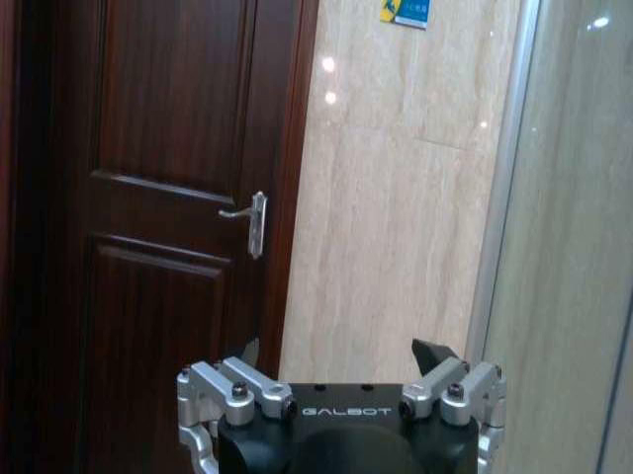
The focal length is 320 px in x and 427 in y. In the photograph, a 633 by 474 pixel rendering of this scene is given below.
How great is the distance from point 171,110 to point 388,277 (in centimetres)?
73.4

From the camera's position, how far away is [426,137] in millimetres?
857

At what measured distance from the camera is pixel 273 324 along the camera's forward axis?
2.829 feet

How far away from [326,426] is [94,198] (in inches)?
43.24

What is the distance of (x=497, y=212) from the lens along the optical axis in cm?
84.4

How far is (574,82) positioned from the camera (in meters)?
0.69

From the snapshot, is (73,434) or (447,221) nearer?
(447,221)

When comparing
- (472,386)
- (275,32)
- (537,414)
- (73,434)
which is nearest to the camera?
(472,386)

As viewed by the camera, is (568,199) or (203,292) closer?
(568,199)

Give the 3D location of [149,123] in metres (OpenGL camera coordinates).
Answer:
(-0.510, 0.264, -0.951)

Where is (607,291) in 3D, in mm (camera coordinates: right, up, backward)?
(474, -63, -523)

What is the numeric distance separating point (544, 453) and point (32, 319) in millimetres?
1348

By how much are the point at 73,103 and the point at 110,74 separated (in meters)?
0.13

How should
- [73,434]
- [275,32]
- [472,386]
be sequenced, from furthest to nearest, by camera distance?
[73,434] > [275,32] > [472,386]

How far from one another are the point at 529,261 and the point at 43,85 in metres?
1.33

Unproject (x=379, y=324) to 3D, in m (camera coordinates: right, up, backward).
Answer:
(0.165, -0.174, -0.890)

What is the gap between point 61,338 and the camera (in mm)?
997

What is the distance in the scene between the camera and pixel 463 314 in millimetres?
890

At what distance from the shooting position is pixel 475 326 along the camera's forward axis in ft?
2.84

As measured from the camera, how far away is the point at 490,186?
866 millimetres

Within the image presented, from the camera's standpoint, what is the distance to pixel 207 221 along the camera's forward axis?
0.97 m

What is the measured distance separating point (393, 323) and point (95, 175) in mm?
944

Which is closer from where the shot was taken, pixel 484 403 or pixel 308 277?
pixel 484 403
